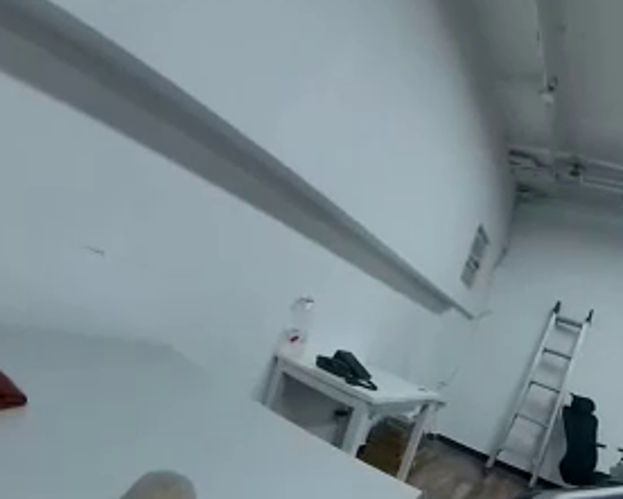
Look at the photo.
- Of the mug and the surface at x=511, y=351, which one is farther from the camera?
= can't see any mug
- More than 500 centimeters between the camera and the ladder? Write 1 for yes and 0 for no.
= 0
